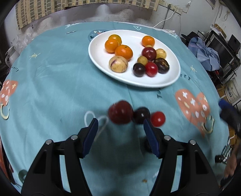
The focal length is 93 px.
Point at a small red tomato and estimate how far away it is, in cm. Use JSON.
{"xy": [151, 68], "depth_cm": 19.0}
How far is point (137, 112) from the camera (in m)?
0.146
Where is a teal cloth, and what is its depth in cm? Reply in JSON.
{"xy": [60, 84], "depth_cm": 16.9}
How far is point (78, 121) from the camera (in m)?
0.144
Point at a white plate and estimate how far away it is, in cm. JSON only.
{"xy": [170, 79], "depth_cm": 18.9}
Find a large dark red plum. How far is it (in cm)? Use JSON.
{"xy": [120, 112], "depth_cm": 13.0}
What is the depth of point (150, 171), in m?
0.115
